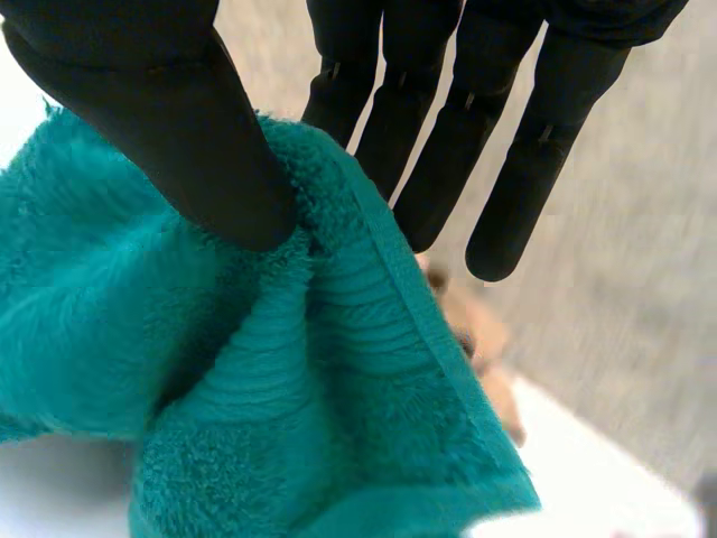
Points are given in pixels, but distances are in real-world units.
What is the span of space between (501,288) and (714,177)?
0.256 meters

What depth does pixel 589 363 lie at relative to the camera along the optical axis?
547 millimetres

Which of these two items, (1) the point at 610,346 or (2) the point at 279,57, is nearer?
(1) the point at 610,346

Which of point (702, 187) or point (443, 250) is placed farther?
point (443, 250)

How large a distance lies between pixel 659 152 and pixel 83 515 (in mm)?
592

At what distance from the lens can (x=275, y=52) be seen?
0.700 meters

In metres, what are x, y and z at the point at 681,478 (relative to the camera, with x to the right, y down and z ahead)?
(0.385, 0.251, 0.515)

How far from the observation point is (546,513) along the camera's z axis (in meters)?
0.355

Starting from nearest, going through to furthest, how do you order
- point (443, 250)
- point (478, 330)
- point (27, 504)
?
point (27, 504) → point (478, 330) → point (443, 250)

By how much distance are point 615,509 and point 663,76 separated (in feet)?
1.478

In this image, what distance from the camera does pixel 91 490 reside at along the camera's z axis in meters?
0.203

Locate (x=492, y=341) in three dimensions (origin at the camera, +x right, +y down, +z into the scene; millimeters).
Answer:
(140, 77, 448)

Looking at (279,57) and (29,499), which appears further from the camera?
(279,57)

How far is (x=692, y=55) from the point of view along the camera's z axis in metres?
0.461

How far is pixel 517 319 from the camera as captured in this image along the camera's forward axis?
0.583 m

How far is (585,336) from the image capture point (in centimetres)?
54.6

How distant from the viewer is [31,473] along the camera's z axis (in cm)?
19.6

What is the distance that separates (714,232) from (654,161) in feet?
0.318

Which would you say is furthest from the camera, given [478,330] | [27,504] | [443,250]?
[443,250]

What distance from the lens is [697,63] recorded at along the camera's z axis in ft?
1.511

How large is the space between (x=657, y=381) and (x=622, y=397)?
4.3 cm

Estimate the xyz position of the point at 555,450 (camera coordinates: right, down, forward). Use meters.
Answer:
(0.209, 0.193, 0.457)
